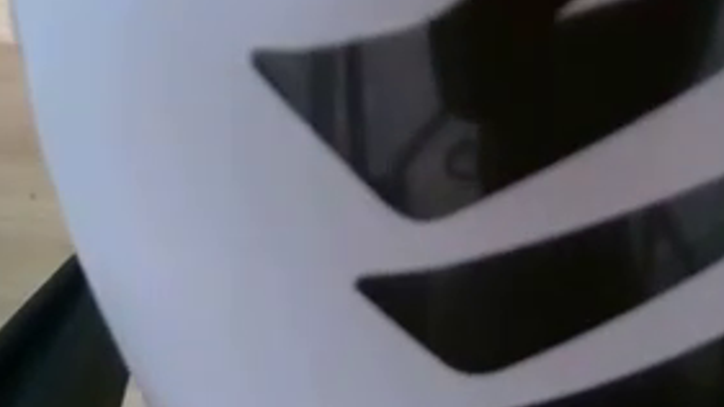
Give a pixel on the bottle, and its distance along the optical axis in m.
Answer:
(560, 202), 0.053 m

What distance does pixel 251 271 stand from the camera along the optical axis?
2.39 inches

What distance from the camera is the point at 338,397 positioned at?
6.4 centimetres

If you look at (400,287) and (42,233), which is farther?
(42,233)

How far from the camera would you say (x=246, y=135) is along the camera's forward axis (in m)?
0.056

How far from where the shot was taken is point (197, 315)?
6.5cm

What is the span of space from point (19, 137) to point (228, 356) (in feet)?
1.234

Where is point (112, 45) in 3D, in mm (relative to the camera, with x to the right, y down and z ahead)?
(-16, -10, 57)

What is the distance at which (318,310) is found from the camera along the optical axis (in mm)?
61

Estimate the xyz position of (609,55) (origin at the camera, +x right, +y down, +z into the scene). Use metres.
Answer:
(0.014, -0.009, 0.049)

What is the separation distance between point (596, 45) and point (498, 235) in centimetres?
1.4

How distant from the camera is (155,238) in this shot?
6.3cm

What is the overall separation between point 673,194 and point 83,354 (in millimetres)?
70

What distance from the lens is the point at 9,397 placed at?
0.292 ft

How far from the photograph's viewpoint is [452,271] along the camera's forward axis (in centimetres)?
5.7

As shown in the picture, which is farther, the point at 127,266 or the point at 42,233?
the point at 42,233
